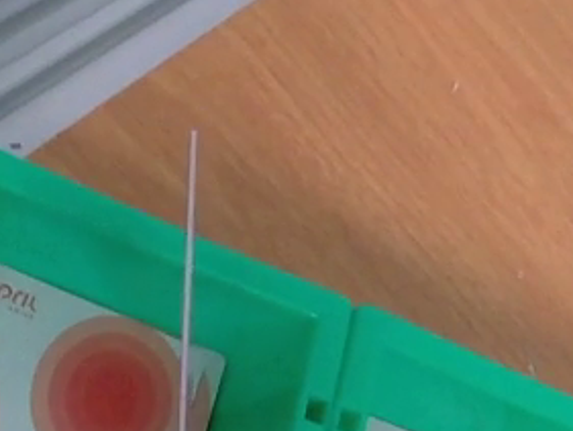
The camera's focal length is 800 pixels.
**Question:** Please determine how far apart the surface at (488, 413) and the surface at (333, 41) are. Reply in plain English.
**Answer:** The surface at (333, 41) lies at a distance from the surface at (488, 413) of about 181 millimeters.

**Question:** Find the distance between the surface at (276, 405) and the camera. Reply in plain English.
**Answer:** As far as I can tell, the surface at (276, 405) is 230 millimeters from the camera.

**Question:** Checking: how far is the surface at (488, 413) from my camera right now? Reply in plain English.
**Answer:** Seen from the camera, the surface at (488, 413) lies at a depth of 268 millimeters.

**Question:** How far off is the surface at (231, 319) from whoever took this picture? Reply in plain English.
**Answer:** The distance from the camera to the surface at (231, 319) is 245 millimeters.

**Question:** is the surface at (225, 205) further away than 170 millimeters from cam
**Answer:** Yes.

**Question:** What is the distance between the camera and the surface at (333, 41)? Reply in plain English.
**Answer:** In camera coordinates, the surface at (333, 41) has a depth of 370 millimeters.

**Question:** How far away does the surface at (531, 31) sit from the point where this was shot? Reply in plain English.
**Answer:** Looking through the camera, the surface at (531, 31) is about 430 millimeters away.

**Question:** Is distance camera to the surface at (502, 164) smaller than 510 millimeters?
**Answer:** Yes.

